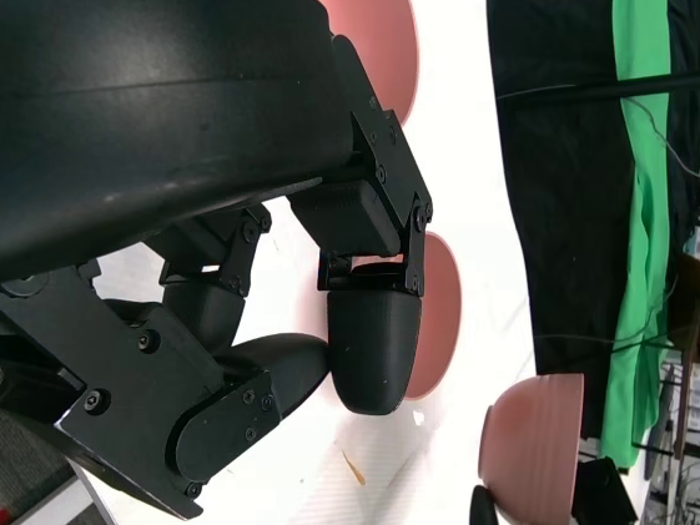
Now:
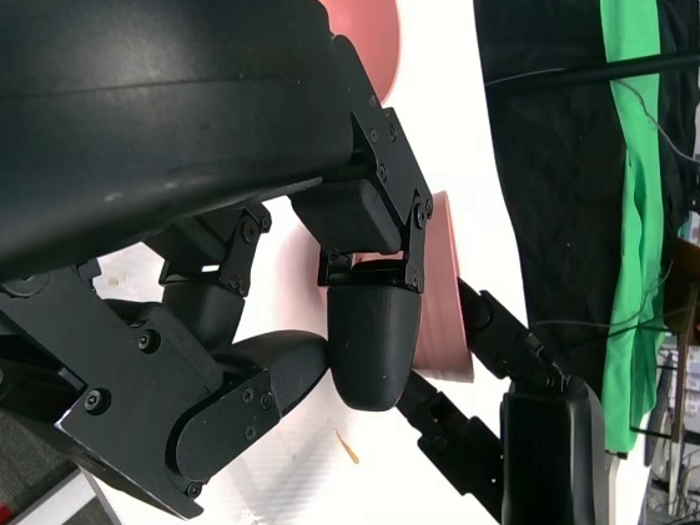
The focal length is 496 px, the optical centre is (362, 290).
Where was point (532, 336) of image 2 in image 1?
moved
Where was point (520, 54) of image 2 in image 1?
[531, 69]
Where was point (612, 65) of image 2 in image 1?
[622, 83]
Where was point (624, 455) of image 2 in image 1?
[625, 471]
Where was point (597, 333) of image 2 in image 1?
[601, 348]
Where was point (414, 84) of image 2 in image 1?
[428, 103]
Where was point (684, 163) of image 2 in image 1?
[691, 180]
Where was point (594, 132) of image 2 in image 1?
[603, 149]
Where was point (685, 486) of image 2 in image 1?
[683, 499]
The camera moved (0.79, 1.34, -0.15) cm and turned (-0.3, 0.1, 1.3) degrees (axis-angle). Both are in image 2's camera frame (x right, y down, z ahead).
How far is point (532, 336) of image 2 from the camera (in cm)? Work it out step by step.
In image 1: it moved, so can't triangulate
Estimated depth ≈ 22.9 cm
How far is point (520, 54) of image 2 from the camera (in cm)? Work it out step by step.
In image 1: (531, 69)
Lens distortion: small
Corrected for the turn = (531, 69) rotated by (0.3, -0.1, -1.3) degrees = (525, 62)
Shift in y = 62 - 54 = 8 px, too small to triangulate
Estimated depth ≈ 76.5 cm
